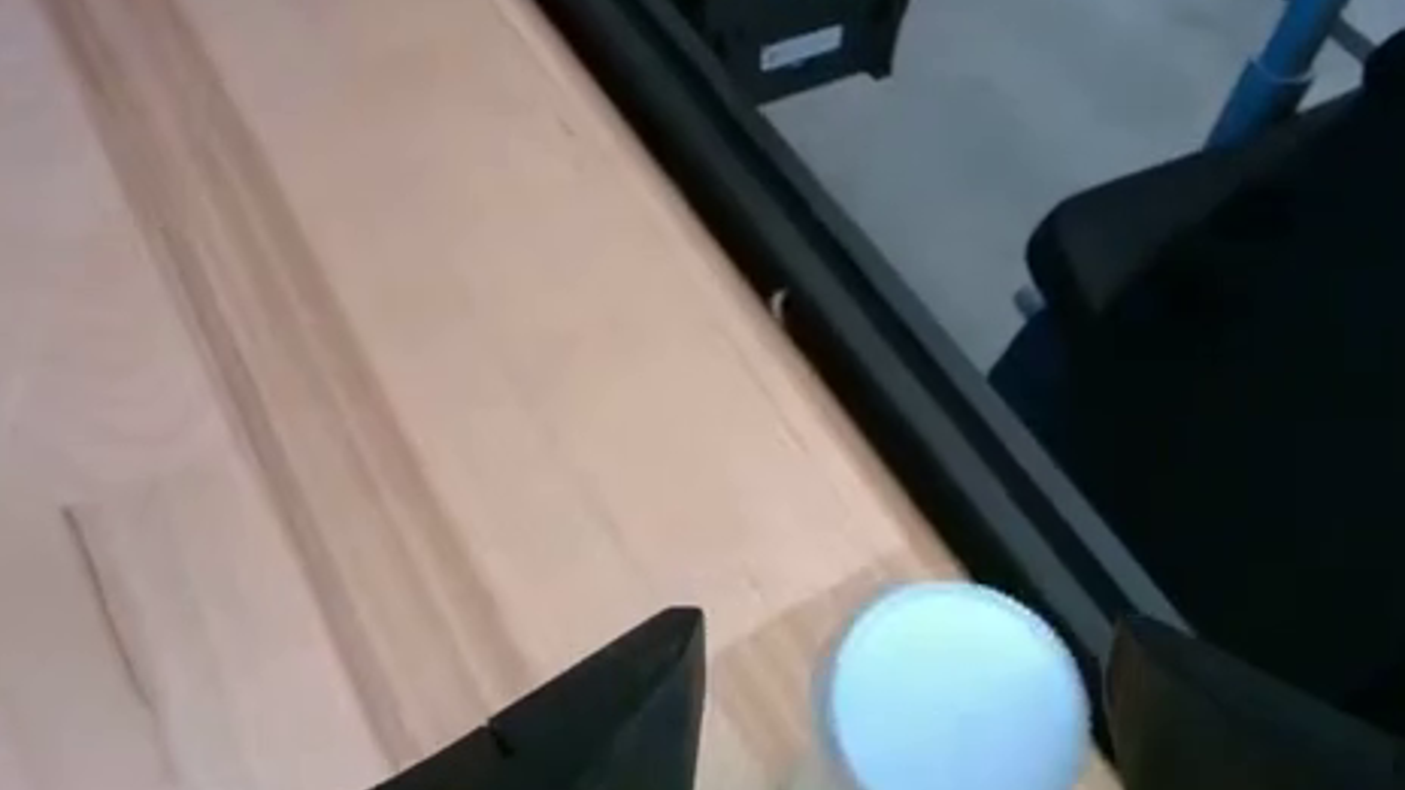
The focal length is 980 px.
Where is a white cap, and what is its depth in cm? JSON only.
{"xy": [955, 697], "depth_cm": 9.7}
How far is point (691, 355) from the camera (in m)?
0.194
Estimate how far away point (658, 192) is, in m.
0.217
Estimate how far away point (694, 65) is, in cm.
23.4
